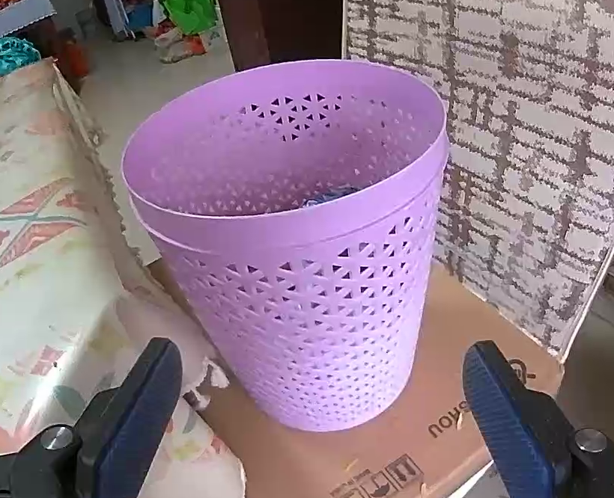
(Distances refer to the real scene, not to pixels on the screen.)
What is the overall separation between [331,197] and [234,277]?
0.578 ft

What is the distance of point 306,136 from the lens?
0.390 metres

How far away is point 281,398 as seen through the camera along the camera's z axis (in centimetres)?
34.4

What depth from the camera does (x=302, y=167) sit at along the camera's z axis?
1.334 ft

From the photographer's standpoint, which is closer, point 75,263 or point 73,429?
point 73,429

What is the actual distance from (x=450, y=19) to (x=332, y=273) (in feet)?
1.109

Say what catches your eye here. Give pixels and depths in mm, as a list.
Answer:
- cardboard sheet (388,454): 359 mm
- purple perforated bin (300,244): 212 mm

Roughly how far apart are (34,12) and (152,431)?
326.7cm

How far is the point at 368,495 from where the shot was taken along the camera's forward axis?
1.100 feet

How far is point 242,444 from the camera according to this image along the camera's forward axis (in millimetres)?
385

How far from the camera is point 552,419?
0.259 feet

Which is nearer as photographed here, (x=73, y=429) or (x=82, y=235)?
(x=73, y=429)

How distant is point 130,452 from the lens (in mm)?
81

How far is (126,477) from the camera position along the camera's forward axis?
0.077m

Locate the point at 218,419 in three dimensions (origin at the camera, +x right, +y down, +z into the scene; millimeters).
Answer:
(-83, 160, 403)

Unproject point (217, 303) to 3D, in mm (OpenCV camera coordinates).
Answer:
(-52, 32, 262)

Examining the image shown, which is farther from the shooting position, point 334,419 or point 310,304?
point 334,419

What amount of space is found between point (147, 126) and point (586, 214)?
0.389 meters
